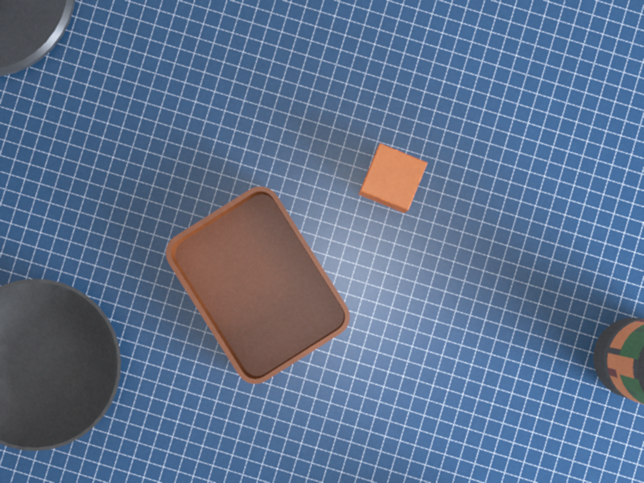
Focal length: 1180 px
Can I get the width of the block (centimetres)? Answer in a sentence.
The breadth of the block is about 4.7 centimeters.
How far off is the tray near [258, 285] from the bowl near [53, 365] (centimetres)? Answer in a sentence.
The real-world distance between the bowl near [53, 365] and the tray near [258, 285] is approximately 20.4 centimeters.
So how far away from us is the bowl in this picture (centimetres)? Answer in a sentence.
In camera coordinates, the bowl has a depth of 110.3 centimeters.
